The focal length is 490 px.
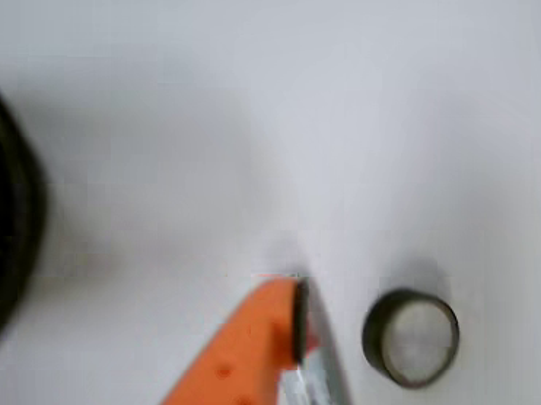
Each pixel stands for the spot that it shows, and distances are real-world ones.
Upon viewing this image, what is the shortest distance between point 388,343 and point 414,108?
122 millimetres

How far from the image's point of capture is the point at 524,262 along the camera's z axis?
287 millimetres

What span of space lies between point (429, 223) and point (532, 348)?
0.11 m

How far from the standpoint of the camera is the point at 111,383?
213mm

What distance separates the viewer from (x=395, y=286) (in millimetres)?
256

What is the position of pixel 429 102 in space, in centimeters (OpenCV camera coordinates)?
(8.7, -5.5, 26.1)

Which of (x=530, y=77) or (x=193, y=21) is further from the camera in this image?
(x=530, y=77)

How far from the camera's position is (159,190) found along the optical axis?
216 mm

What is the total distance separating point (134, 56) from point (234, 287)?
0.346 feet

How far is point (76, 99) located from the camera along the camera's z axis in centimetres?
20.5

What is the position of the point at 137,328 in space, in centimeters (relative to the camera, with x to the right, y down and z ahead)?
(-5.1, 5.0, 21.5)

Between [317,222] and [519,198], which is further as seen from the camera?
[519,198]

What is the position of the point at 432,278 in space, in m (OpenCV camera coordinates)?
(0.088, 0.042, 0.263)

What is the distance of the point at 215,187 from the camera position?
0.732 ft

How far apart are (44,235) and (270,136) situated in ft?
0.31

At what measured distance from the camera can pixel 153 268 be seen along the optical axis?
0.22 metres

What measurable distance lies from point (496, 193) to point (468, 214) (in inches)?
1.00

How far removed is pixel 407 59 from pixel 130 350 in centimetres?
19.0

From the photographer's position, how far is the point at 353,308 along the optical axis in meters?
0.25

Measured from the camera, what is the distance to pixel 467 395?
27.3cm
